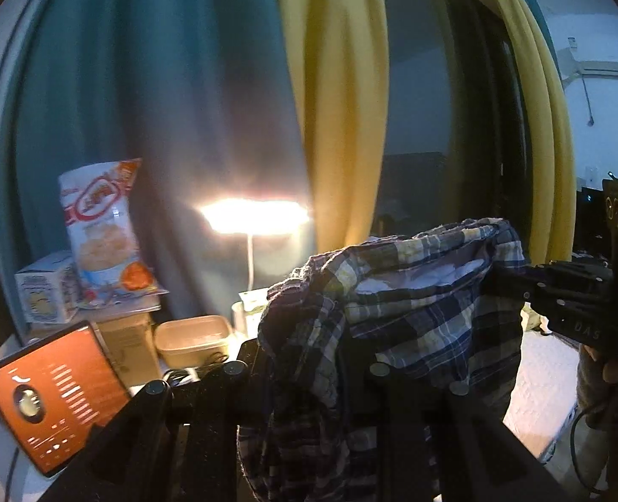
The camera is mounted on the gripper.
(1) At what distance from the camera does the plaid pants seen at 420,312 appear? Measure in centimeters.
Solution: around 14 cm
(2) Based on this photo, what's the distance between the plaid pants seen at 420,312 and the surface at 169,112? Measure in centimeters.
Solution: around 52 cm
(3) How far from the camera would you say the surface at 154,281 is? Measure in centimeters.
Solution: around 47 cm
